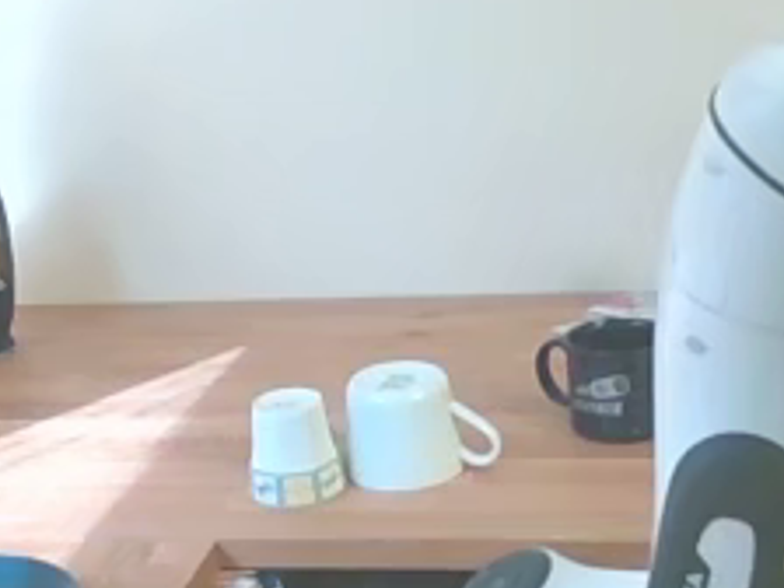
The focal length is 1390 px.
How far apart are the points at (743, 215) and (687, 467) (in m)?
0.121
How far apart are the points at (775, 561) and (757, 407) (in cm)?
7.4
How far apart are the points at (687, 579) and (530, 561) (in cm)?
16.3
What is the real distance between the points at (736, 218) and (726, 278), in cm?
2.8
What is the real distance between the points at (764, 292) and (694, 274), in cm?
4.3
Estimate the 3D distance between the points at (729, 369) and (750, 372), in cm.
1.0
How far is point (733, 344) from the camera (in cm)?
64.9
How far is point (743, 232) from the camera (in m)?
0.626
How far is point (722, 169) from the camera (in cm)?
63.1
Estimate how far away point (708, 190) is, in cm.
64.2
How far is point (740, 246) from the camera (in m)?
0.630
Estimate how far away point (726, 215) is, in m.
0.631
